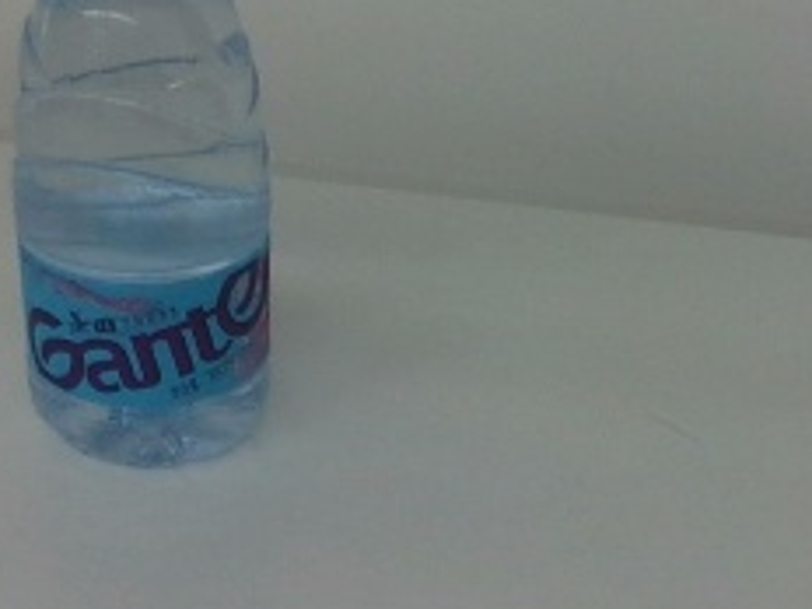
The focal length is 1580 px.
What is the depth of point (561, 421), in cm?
47.7
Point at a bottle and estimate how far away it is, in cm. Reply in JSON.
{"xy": [145, 208], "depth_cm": 38.9}
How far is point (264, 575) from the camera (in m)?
0.402
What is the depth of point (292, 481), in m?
0.439
